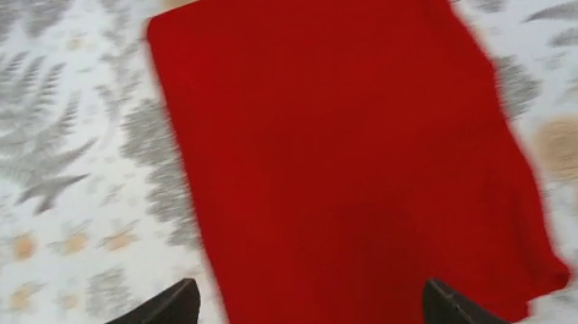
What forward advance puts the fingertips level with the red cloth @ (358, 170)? 14.1 cm from the fingertips.
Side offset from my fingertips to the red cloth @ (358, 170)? Looks like 2.8 cm to the right.
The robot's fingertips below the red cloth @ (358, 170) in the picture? Yes.
